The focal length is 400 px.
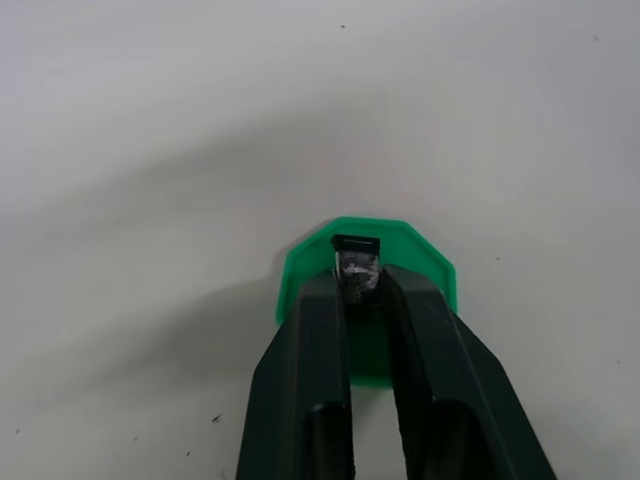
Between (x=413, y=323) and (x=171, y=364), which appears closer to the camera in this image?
(x=413, y=323)

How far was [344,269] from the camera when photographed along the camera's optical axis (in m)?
0.100

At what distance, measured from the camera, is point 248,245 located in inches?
4.85

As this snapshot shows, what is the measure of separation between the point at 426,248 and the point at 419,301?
42 mm

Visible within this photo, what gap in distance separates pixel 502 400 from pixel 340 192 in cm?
8.4

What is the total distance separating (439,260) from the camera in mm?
111

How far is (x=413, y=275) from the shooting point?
87mm

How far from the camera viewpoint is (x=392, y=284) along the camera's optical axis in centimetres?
8.5

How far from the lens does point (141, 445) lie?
93 millimetres

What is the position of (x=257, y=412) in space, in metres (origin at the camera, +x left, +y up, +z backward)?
(0.010, -0.026, -0.061)

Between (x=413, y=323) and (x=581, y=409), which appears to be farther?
(x=581, y=409)

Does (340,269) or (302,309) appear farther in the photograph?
(340,269)

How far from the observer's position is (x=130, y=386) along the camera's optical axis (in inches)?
4.08

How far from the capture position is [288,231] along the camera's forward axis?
12.4cm

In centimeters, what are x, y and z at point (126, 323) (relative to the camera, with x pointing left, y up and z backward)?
(5.6, -2.4, -11.5)

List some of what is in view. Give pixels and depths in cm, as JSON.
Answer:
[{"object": "receiver", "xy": [357, 262], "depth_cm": 10.1}, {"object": "green disc", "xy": [412, 250], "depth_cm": 11.4}]
